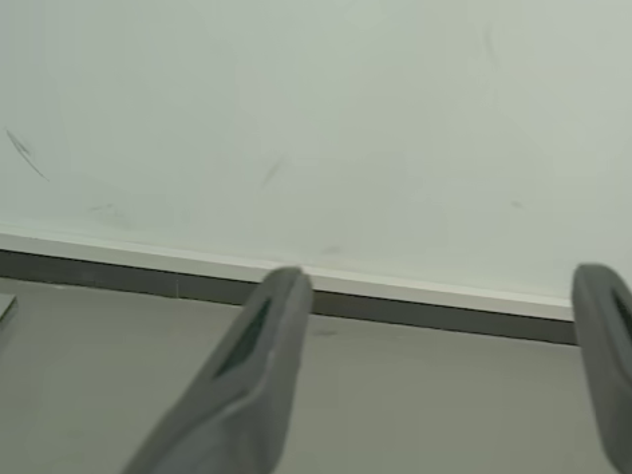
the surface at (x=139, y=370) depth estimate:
0.74 meters
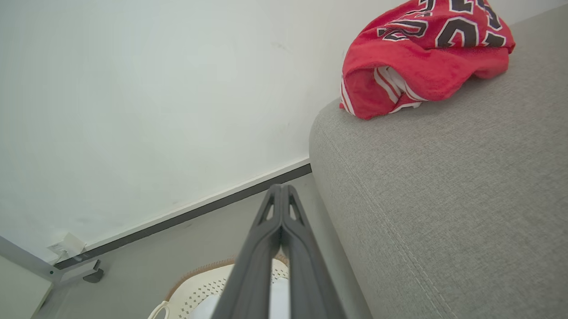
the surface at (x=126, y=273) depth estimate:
0.73 meters
